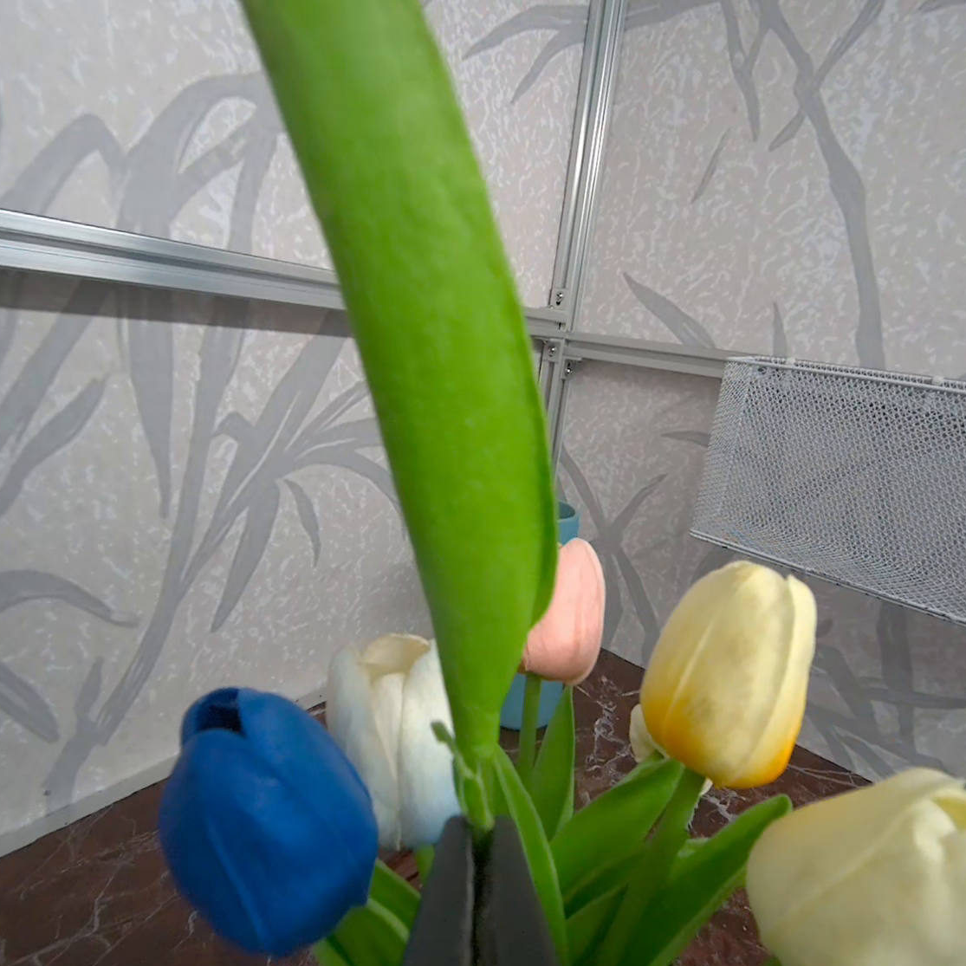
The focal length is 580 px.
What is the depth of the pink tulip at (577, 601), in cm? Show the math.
Real span ≈ 4.0 cm
Edge pixels: (552, 678), (595, 550)
Span in the image = √((595 − 552)² + (678 − 550)²) = 135 px
Depth = focal length × real span ÷ span in the image = 580 × 4.0 ÷ 135 = 17.2 cm
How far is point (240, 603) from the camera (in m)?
0.556
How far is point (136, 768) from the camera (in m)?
0.511
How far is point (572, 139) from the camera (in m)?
0.735
